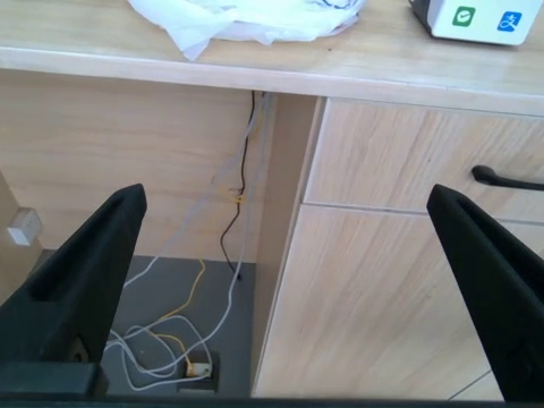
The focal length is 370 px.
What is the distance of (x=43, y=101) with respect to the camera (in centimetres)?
90.0

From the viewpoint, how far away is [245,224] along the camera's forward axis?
1.182 meters

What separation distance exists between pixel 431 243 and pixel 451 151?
14.4 centimetres

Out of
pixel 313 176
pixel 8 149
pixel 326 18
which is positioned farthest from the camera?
pixel 8 149

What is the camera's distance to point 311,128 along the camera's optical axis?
37.3 centimetres

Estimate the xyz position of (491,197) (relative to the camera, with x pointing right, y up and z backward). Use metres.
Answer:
(0.239, 0.006, -0.421)

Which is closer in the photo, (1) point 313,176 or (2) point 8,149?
(1) point 313,176

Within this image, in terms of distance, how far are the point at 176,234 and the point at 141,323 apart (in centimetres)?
29.3

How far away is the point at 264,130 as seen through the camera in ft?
3.061

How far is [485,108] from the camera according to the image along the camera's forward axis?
34.3 centimetres

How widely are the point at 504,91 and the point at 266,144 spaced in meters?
0.660

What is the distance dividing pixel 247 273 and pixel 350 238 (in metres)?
0.856

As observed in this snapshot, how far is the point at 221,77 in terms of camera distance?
0.317m

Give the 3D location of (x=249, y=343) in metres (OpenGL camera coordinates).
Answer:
(-0.065, -0.423, -1.141)

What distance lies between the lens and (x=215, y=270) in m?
1.287

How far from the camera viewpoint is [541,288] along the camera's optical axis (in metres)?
0.092

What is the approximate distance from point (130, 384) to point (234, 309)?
357 mm

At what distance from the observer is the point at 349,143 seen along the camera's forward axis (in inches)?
14.60

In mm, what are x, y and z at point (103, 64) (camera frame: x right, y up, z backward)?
(-137, 114, -310)

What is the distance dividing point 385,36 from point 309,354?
1.826 feet

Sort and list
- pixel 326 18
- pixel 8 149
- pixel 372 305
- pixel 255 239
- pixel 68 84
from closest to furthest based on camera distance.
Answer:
pixel 326 18
pixel 372 305
pixel 68 84
pixel 8 149
pixel 255 239

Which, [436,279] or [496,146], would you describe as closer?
[496,146]

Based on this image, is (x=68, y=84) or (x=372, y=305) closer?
(x=372, y=305)
